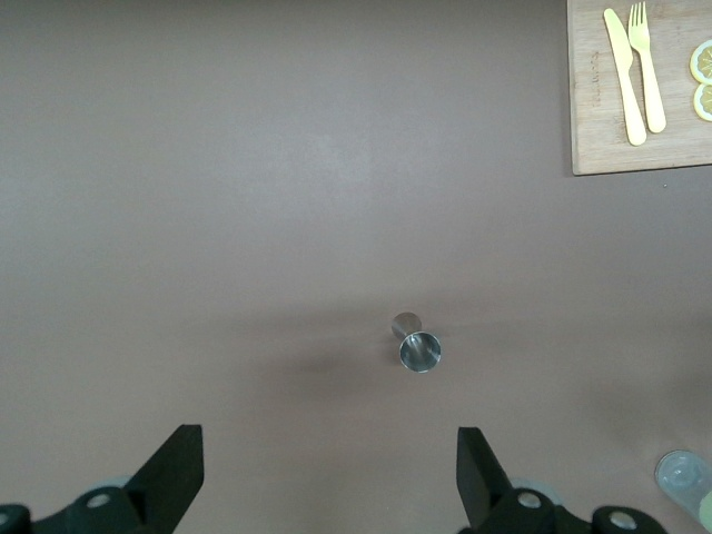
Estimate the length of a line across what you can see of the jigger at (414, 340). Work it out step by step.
Real size ≈ 4.0 cm
Edges: (399, 354), (425, 332)
Apparent size = √((425 − 399)² + (354 − 332)²) = 34 px
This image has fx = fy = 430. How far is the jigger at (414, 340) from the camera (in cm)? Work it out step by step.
Depth = focal length × real size / apparent size = 430 × 4.0 / 34 = 50.6 cm
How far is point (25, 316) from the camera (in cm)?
58.4
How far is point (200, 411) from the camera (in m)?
0.607
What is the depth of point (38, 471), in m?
0.611
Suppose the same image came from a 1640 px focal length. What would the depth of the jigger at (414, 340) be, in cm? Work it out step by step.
Depth = focal length × real size / apparent size = 1640 × 4.0 / 34 = 192.9 cm
